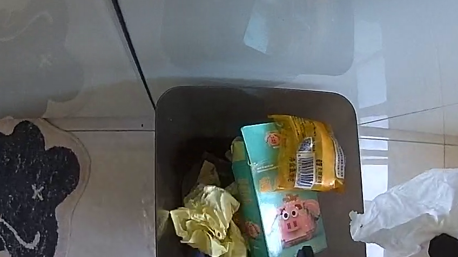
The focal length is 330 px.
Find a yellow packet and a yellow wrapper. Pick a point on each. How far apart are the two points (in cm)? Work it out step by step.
Yellow packet: pixel (310, 161), depth ≈ 32.1 cm
Yellow wrapper: pixel (202, 222), depth ≈ 34.1 cm
Gap across the image ≈ 12.5 cm
Depth gap = 34.1 − 32.1 = 2.0 cm
Total distance = √(gap across the image² + depth gap²) = √(12.5² + 2.0²) = 12.7 cm
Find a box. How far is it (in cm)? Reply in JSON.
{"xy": [280, 222], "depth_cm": 32.9}
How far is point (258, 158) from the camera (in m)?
0.325
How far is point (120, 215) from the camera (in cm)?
61.8
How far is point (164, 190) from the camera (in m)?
0.291
